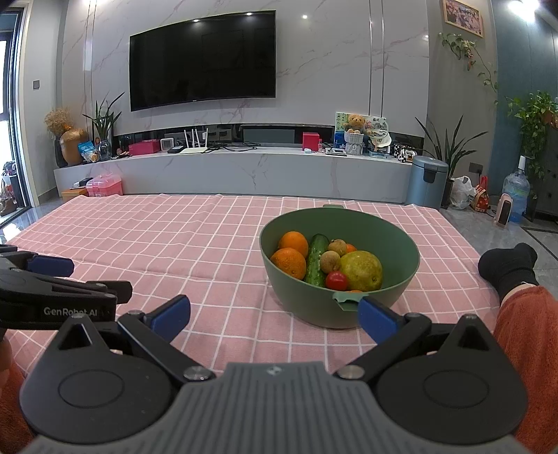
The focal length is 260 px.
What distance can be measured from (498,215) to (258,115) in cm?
203.5

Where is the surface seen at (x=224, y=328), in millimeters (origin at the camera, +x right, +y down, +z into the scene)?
(-59, 105, 284)

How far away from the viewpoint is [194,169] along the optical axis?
5.936ft

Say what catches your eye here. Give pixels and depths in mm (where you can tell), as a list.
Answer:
- cucumber (316, 260): 332 mm
- big yellow-green fruit (361, 270): 294 mm
- pink checked cloth (175, 244): 447 mm
- green bowl (400, 279)
- small tomato (336, 279): 288 mm

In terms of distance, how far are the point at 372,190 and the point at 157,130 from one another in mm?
1810

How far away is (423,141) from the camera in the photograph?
1.759 metres

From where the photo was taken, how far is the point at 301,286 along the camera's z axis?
24.0cm

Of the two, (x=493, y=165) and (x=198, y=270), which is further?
(x=493, y=165)

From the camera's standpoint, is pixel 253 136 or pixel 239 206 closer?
pixel 239 206

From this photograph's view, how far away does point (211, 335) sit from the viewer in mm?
274

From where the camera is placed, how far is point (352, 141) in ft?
5.682

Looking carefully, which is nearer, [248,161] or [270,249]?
[270,249]

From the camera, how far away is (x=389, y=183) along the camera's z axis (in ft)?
5.597

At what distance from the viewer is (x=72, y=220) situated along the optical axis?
54.3cm

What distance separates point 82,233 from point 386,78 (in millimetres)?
2046

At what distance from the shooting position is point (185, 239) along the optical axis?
0.465 metres

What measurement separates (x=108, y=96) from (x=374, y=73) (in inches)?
88.68

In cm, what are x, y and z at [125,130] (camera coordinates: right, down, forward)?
(-136.8, -96.3, 194.8)
